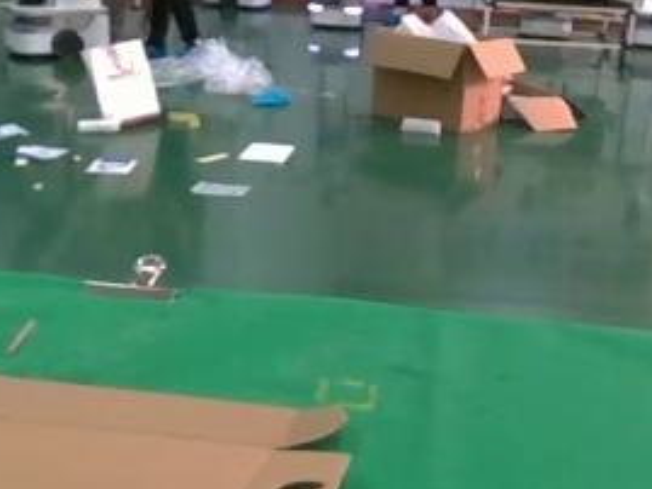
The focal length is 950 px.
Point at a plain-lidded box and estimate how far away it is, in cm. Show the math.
Pixel: (449, 83)
Edges: (374, 77), (502, 87)
Size in the image = √((502 − 374)² + (87 − 77)²) = 128 px
Physical size ≈ 55.5 cm
Distance from the camera = focal length × physical size / size in the image = 950 × 55.5 / 128 = 411.9 cm
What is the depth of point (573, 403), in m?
0.630
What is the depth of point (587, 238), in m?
3.047
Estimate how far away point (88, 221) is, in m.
2.935
